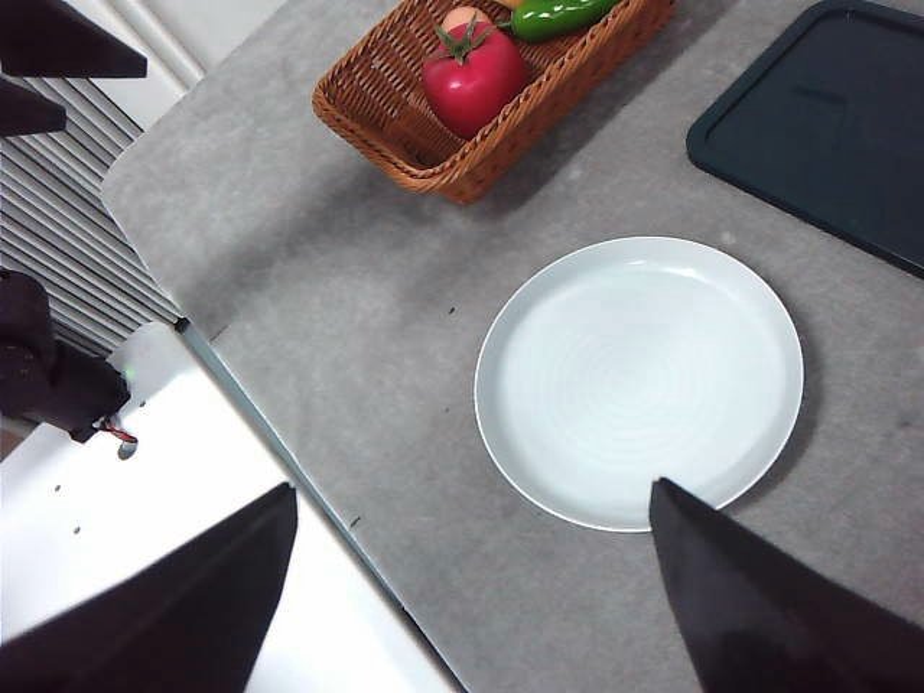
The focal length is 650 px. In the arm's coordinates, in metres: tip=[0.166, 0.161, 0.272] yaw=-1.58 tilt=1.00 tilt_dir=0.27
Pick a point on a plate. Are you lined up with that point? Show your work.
Plate: at (643, 361)
Where the gripper would land if lowered straight down: (669, 663)
Gap right in the image ~ 0.011 m (as if seen from straight overhead; perspective puts the point's pixel left of the landing spot)
Gap up in the image ~ 0.161 m
Image right, in the arm's axes = (cos(yaw), sin(yaw)) = (cos(-1.58), sin(-1.58)) = (-0.009, -1.000)
Image up, in the arm's axes = (-sin(yaw), cos(yaw)) = (1.000, -0.009)
Move = gap right * image right + gap up * image up = 0.011 * (-0.009, -1.000) + 0.161 * (1.000, -0.009) = (0.161, -0.012) m
New position = tip + move = (0.166, 0.161) + (0.161, -0.012) = (0.327, 0.149) m
Distance to move = sqrt(0.161**2 + (-0.012)**2) = 0.161 m
Lined up (within 0.02 m)? 0.161 >= 0.02, so no
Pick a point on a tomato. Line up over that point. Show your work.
Tomato: at (480, 71)
Where the gripper would land if lowered straight down: (669, 663)
Gap right in the image ~ -0.062 m
Gap up in the image ~ 0.365 m
Image right, in the arm's axes = (cos(yaw), sin(yaw)) = (cos(-1.58), sin(-1.58)) = (-0.009, -1.000)
Image up, in the arm's axes = (-sin(yaw), cos(yaw)) = (1.000, -0.009)
Move = gap right * image right + gap up * image up = -0.062 * (-0.009, -1.000) + 0.365 * (1.000, -0.009) = (0.366, 0.059) m
New position = tip + move = (0.166, 0.161) + (0.366, 0.059) = (0.532, 0.220) m
Distance to move = sqrt(0.366**2 + 0.059**2) = 0.371 m
Already lined up (within 0.02 m)? 0.371 >= 0.02, so no
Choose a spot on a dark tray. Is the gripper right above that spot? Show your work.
Dark tray: at (816, 130)
Where the gripper would land if lowered straight down: (669, 663)
Gap right in the image ~ 0.138 m
Gap up in the image ~ 0.301 m
Image right, in the arm's axes = (cos(yaw), sin(yaw)) = (cos(-1.58), sin(-1.58)) = (-0.009, -1.000)
Image up, in the arm's axes = (-sin(yaw), cos(yaw)) = (1.000, -0.009)
Move = gap right * image right + gap up * image up = 0.138 * (-0.009, -1.000) + 0.301 * (1.000, -0.009) = (0.300, -0.141) m
New position = tip + move = (0.166, 0.161) + (0.300, -0.141) = (0.466, 0.020) m
Distance to move = sqrt(0.300**2 + (-0.141)**2) = 0.331 m
Lined up (within 0.02 m)? 0.331 >= 0.02, so no
